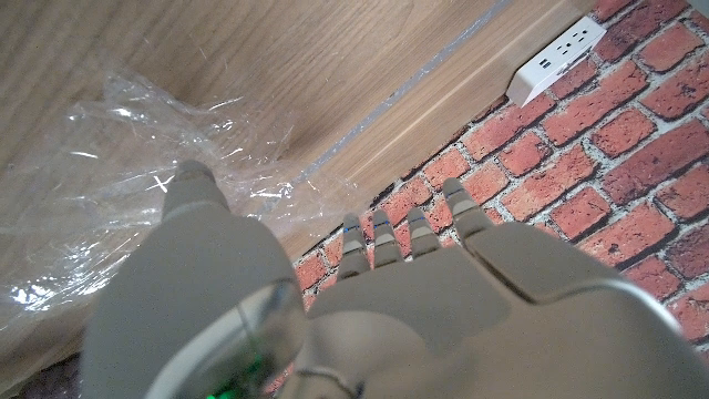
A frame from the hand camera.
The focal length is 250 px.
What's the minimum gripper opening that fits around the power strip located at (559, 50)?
approximately 5.2 cm

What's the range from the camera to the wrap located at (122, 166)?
approximately 18.1 cm

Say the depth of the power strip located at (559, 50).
approximately 43.4 cm

